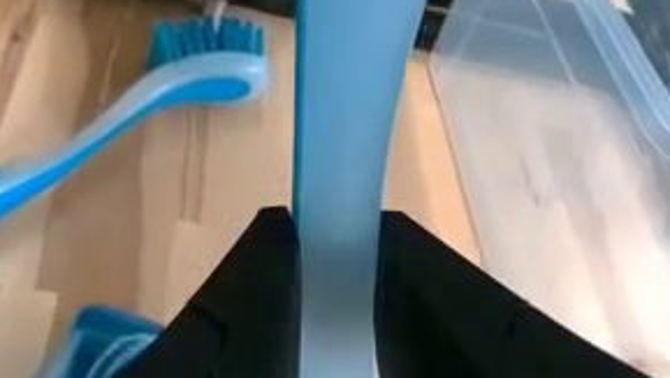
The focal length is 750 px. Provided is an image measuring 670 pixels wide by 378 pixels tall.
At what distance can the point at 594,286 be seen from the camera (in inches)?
13.80

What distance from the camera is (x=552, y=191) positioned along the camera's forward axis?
349mm

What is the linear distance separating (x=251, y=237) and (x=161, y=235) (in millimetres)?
255

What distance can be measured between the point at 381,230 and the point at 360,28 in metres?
0.029

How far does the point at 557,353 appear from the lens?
0.069m

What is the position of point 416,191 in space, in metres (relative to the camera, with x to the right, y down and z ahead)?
(0.043, 0.000, 0.417)

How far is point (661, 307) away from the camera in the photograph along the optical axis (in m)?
0.359

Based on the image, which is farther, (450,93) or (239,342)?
(450,93)

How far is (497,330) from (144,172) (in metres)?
0.307

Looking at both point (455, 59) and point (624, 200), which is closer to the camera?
point (624, 200)

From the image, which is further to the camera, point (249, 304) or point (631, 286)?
point (631, 286)

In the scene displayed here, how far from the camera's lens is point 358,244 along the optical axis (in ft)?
0.314

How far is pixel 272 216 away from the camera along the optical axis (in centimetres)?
10.3

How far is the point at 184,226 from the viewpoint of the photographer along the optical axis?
34.9cm

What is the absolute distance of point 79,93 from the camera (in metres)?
0.377

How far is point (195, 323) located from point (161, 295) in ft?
0.850

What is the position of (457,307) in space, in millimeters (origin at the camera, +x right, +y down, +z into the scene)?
(12, 11, 78)

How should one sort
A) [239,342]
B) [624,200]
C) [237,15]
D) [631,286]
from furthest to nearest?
[237,15], [631,286], [624,200], [239,342]

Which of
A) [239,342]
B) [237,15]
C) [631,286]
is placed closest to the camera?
[239,342]

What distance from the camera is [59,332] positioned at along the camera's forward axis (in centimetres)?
29.5

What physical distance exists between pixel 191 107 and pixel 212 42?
0.037 m

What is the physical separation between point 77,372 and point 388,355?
0.593ft

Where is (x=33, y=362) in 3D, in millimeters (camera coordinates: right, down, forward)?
(-115, 66, 284)
